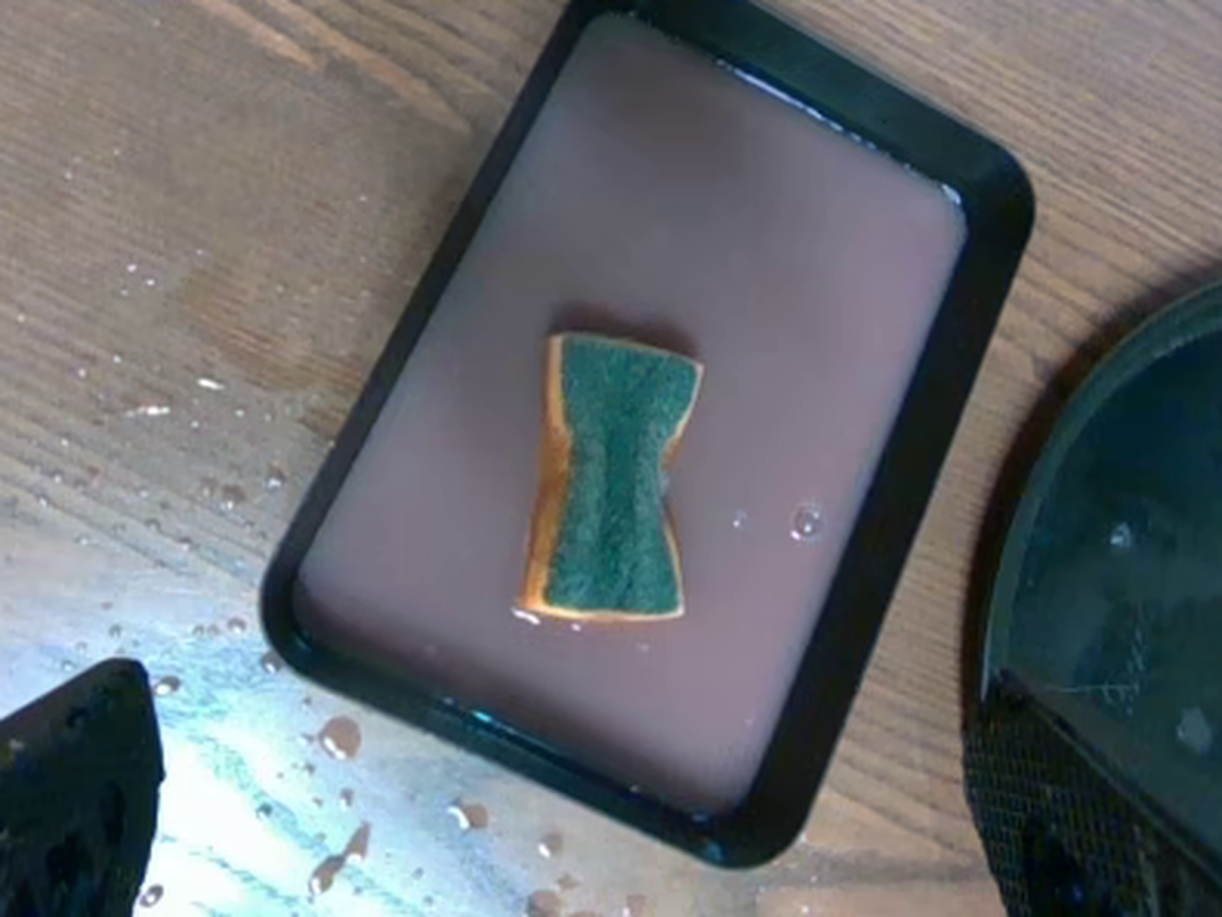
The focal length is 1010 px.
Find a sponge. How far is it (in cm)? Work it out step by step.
Location: (603, 575)
Edge pixels: (600, 618), (630, 342)
Size in pixels = √((630 − 600)² + (618 − 342)²) = 278 px
Physical size ≈ 9.4 cm
Distance = focal length × physical size ÷ size in pixels = 1010 × 9.4 ÷ 278 = 34.2 cm
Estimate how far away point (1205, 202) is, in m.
0.427
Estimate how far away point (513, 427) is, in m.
0.352
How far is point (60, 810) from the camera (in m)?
0.078
